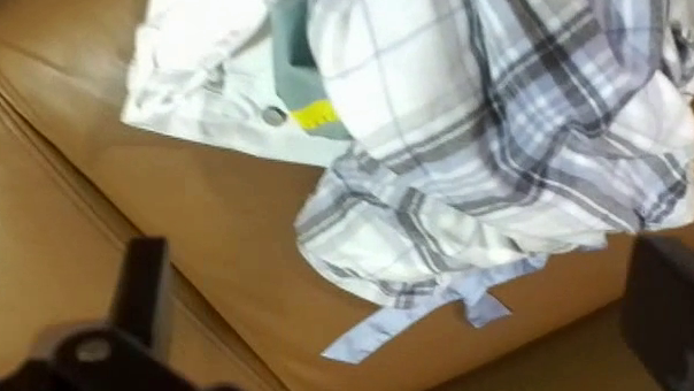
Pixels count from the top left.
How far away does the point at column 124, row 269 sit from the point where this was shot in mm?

139 mm.

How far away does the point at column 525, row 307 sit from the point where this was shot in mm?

750 mm.

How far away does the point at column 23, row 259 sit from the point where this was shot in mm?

669 mm.

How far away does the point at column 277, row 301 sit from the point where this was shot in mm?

711 mm.

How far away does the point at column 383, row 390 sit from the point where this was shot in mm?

793 mm.

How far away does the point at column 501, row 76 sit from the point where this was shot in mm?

406 mm.

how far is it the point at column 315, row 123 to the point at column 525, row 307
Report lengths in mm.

284 mm.

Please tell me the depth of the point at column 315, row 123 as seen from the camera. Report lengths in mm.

579 mm.

